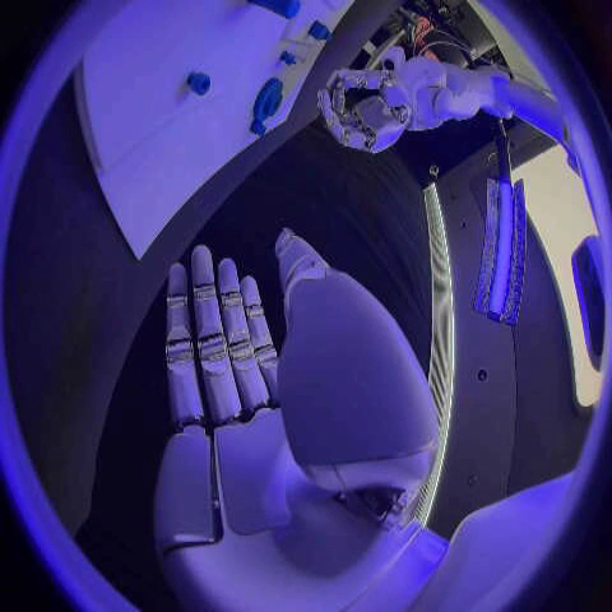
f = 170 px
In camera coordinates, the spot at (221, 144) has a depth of 18 cm.
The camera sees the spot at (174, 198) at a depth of 16 cm.
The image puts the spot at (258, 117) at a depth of 20 cm.
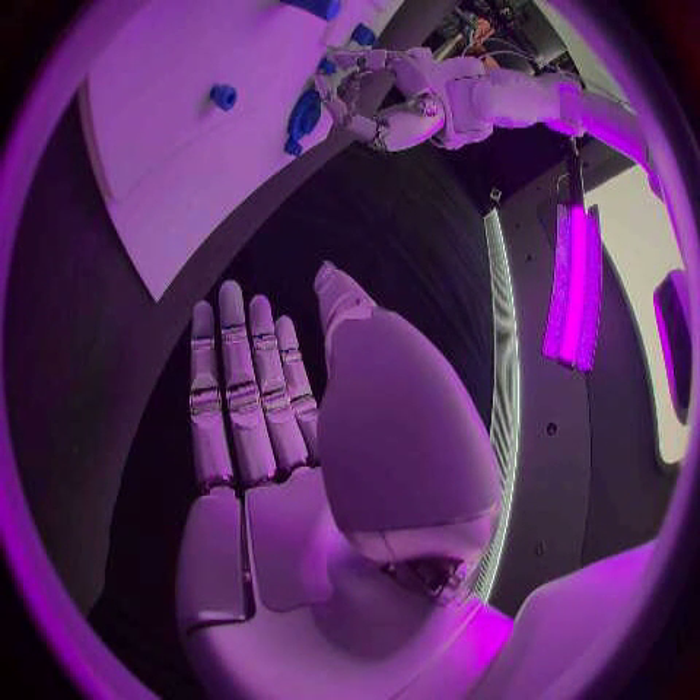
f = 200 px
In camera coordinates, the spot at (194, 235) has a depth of 16 cm.
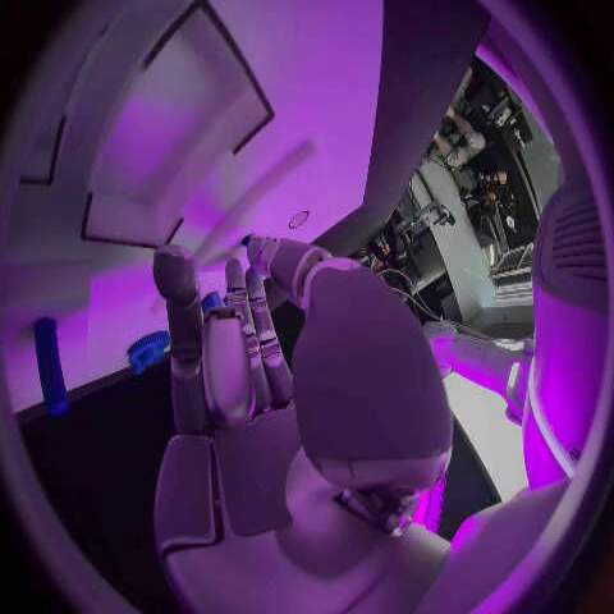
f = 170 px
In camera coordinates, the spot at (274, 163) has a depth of 9 cm.
